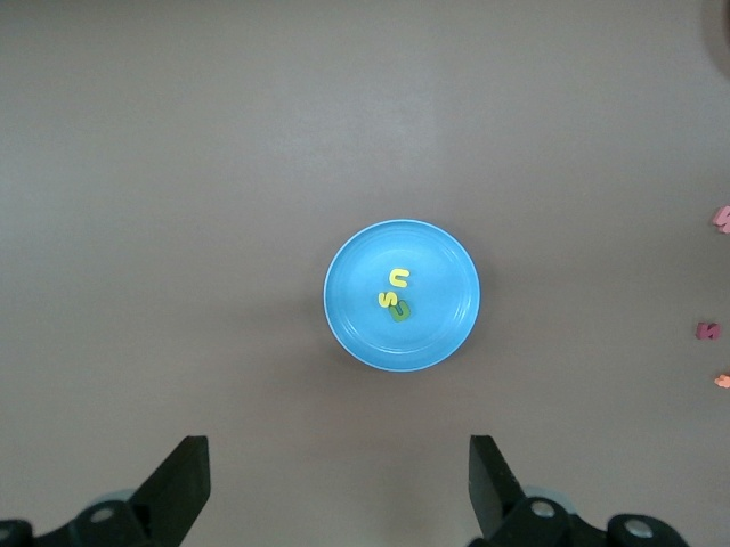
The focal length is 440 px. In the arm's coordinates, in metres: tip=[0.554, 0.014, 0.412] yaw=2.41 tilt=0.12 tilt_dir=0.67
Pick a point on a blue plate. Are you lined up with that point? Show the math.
Blue plate: pixel (404, 331)
Where the gripper would land: (366, 262)
Error right in the image: about 0.047 m
Error up in the image: about -0.093 m
Image right, in the arm's axes = (cos(yaw), sin(yaw)) = (cos(2.41), sin(2.41)) = (-0.744, 0.668)
Image up, in the arm's axes = (-sin(yaw), cos(yaw)) = (-0.668, -0.744)
Move = error right * image right + error up * image up = 0.047 * (-0.744, 0.668) + (-0.093) * (-0.668, -0.744) = (0.027, 0.101) m
Goal = tip + move = (0.554, 0.014) + (0.027, 0.101) = (0.581, 0.115) m
Distance to move = sqrt(0.027^2 + 0.101^2) = 0.105 m
Lined up (within 0.02 m)? 0.105 >= 0.02, so no
